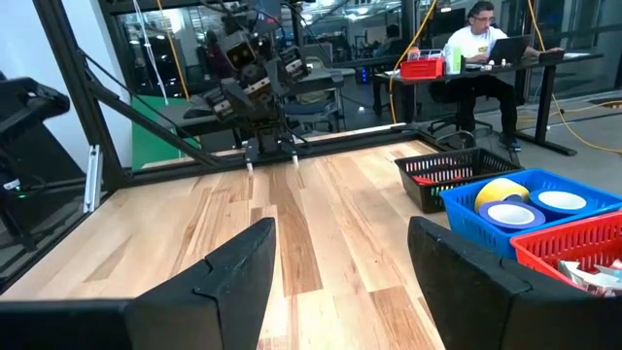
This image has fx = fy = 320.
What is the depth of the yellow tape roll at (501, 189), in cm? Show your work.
True size ≈ 5.6 cm
Opposite edges: (476, 197), (524, 187)
Size in the image = √((524 − 476)² + (197 − 187)²) = 49 px
Depth = focal length × true size / size in the image = 320 × 5.6 / 49 = 36.6 cm
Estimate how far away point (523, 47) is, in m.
2.559
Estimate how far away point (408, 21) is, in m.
3.391
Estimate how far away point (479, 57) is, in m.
2.494
